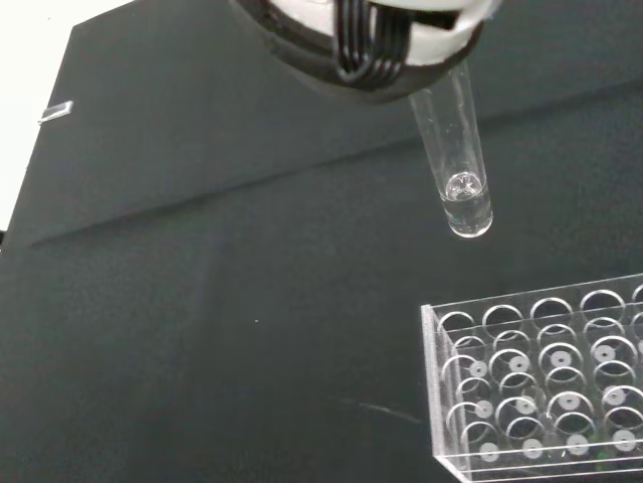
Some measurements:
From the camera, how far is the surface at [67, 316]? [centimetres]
55.0 centimetres.
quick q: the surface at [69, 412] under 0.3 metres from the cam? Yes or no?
No.
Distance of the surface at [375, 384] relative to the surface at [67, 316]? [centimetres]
30.0 centimetres.
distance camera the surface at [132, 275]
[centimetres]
54.5 centimetres.
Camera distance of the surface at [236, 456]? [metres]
0.420 metres.
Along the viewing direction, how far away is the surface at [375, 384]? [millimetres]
406 millimetres.
